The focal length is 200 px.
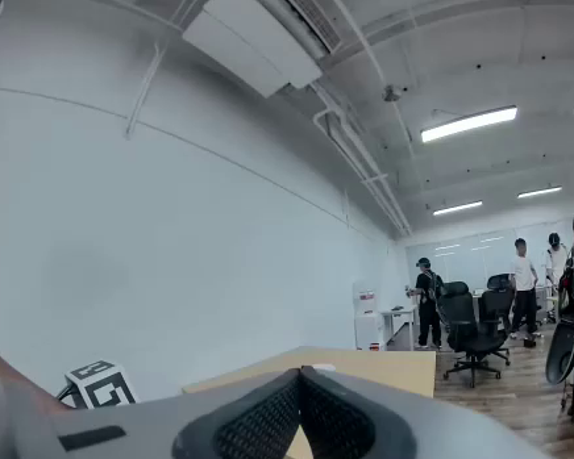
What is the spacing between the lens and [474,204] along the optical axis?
3254mm

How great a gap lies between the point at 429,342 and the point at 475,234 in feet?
9.97

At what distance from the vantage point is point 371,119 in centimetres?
260.9

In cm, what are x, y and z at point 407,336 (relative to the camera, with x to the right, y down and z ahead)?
(251.8, 214.3, 328.5)

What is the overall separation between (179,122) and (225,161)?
370 mm

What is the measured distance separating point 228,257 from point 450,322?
7.428 feet

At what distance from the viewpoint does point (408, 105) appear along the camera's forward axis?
90.58 inches

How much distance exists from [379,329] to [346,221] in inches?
57.71

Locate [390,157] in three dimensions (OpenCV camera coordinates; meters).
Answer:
(1.904, -1.429, 3.459)

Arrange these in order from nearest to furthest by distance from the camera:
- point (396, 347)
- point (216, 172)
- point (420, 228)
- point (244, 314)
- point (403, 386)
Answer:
point (403, 386), point (244, 314), point (216, 172), point (396, 347), point (420, 228)

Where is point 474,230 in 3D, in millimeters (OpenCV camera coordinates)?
(4536, -182, 3708)

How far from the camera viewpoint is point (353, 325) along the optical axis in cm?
210.0

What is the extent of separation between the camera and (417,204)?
15.466 feet

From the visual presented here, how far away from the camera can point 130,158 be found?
83.4 centimetres

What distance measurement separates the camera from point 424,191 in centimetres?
413.4

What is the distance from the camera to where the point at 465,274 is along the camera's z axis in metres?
3.63

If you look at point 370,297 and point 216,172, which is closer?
point 216,172

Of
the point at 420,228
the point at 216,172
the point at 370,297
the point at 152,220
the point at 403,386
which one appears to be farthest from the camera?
the point at 420,228

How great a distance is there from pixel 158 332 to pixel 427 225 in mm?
5662

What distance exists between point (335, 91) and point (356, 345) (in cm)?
278.4

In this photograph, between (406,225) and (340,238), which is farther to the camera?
(406,225)

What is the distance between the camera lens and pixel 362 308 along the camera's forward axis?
7.090ft

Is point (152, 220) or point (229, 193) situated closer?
point (152, 220)
